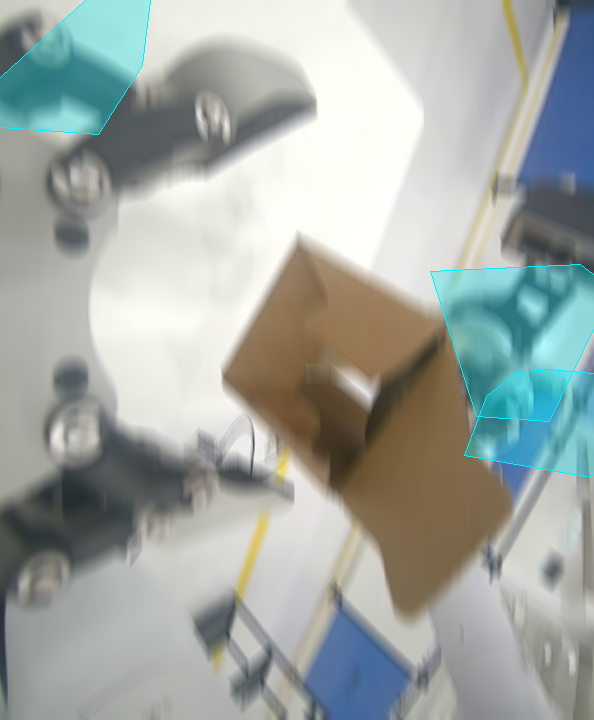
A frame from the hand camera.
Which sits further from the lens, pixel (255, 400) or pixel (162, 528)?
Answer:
Pixel (255, 400) is farther.
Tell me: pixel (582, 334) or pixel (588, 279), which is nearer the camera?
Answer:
Pixel (588, 279) is closer.
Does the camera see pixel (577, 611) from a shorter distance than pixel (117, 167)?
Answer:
no
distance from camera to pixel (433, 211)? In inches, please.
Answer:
78.0 in from the camera.
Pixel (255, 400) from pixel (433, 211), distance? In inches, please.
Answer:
Around 88.0 in.
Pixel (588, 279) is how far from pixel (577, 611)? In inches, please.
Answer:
I'd say 238.4 in.
